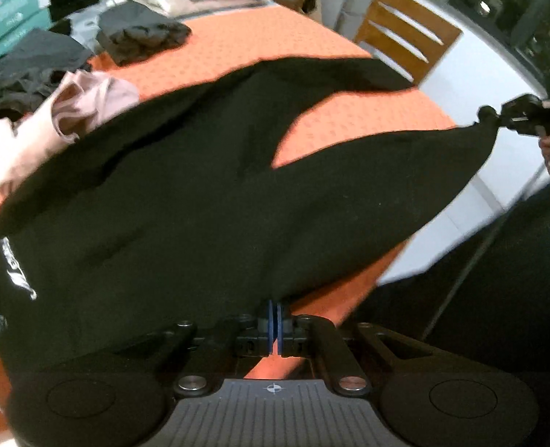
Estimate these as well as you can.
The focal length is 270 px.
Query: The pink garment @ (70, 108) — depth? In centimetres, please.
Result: ~20.6 centimetres.
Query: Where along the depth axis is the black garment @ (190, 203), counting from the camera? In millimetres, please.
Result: ~228 millimetres.
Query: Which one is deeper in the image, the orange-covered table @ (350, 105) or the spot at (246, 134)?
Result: The orange-covered table @ (350, 105).
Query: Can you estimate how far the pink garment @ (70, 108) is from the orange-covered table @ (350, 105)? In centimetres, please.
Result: ~34.9 centimetres.
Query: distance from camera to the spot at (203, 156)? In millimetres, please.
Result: ~255 millimetres.
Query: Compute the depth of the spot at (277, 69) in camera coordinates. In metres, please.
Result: ~0.351 metres.
